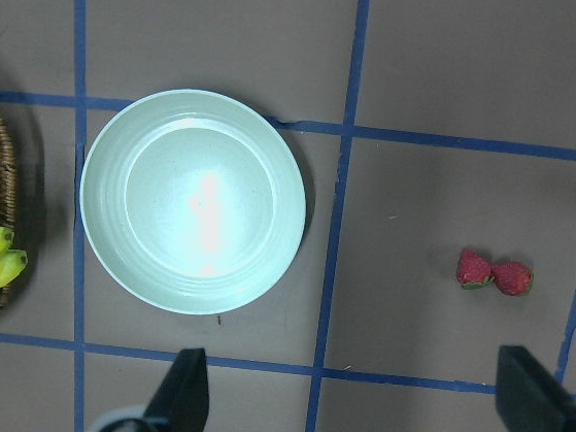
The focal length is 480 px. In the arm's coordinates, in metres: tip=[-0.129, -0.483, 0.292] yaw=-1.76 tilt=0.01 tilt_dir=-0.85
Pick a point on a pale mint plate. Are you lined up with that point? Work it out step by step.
Pale mint plate: pixel (192, 198)
Spot straight below the gripper: (334, 219)
Gap right in the image: about -0.130 m
Gap up in the image: about 0.023 m
Image right, in the arm's axes = (cos(yaw), sin(yaw)) = (cos(-1.76), sin(-1.76)) = (-0.188, -0.982)
Image up, in the arm's axes = (-sin(yaw), cos(yaw)) = (0.982, -0.188)
Move = gap right * image right + gap up * image up = -0.130 * (-0.188, -0.982) + 0.023 * (0.982, -0.188) = (0.047, 0.123) m
New position = tip + move = (-0.129, -0.483) + (0.047, 0.123) = (-0.082, -0.360) m
Distance to move = sqrt(0.047^2 + 0.123^2) = 0.132 m
Lined up (within 0.02 m)? 0.132 >= 0.02, so no
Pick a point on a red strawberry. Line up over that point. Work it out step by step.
Red strawberry: pixel (474, 268)
Spot straight below the gripper: (334, 219)
Gap right in the image: about 0.123 m
Gap up in the image: about -0.044 m
Image right, in the arm's axes = (cos(yaw), sin(yaw)) = (cos(-1.76), sin(-1.76)) = (-0.188, -0.982)
Image up, in the arm's axes = (-sin(yaw), cos(yaw)) = (0.982, -0.188)
Move = gap right * image right + gap up * image up = 0.123 * (-0.188, -0.982) + (-0.044) * (0.982, -0.188) = (-0.066, -0.113) m
New position = tip + move = (-0.129, -0.483) + (-0.066, -0.113) = (-0.195, -0.596) m
Distance to move = sqrt((-0.066)^2 + (-0.113)^2) = 0.131 m
Lined up to begin with (within 0.02 m)? 0.131 >= 0.02, so no
